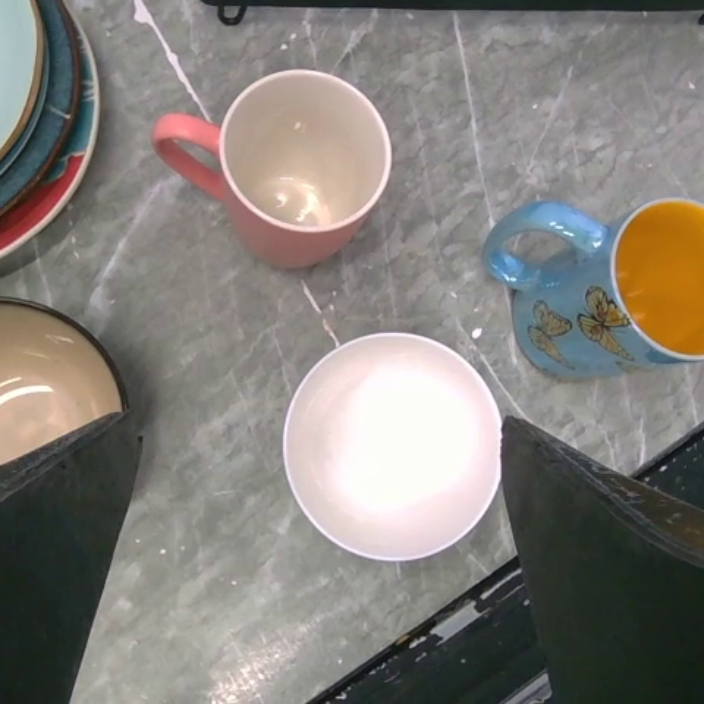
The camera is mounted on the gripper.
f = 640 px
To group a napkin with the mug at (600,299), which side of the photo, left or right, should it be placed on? Right.
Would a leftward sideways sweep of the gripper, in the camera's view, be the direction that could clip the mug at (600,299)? No.
